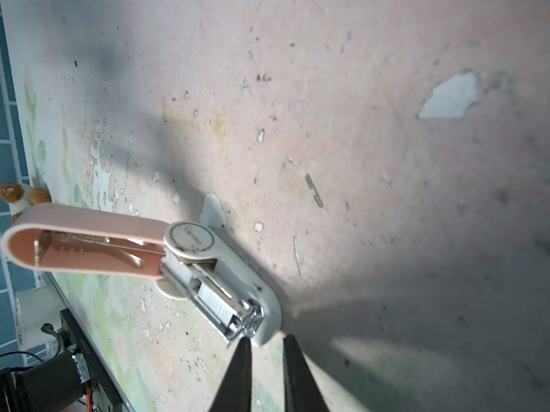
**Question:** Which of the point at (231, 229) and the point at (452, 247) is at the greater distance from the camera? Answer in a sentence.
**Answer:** Of the point at (231, 229) and the point at (452, 247), the one farther from the camera is the point at (231, 229).

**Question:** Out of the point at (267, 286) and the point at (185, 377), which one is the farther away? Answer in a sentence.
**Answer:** Looking at the point at (267, 286) and the point at (185, 377), the one further back is the point at (185, 377).

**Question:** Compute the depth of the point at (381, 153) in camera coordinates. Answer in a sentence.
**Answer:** The point at (381, 153) is at a depth of 7 centimeters.

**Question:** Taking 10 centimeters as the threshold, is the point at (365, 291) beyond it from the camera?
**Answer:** No

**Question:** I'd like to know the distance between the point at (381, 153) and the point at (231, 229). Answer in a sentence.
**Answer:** The distance of the point at (381, 153) from the point at (231, 229) is about 7 centimeters.

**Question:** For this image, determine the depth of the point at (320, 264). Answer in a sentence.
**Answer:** The range from the camera to the point at (320, 264) is 9 centimeters.

